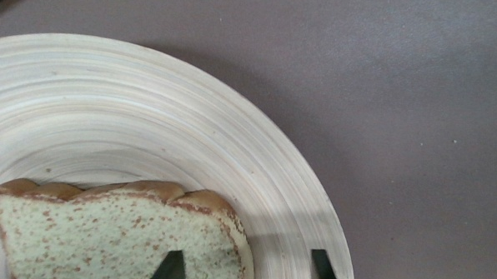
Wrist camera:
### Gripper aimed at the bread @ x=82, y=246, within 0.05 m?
No.

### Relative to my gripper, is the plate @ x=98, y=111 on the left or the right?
Left.

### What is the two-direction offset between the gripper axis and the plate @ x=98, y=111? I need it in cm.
Left 7.9 cm, up 7.7 cm.

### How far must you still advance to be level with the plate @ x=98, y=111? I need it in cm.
About 1.6 cm.

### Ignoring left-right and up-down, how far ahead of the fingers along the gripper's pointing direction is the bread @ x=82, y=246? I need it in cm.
About 1.7 cm.

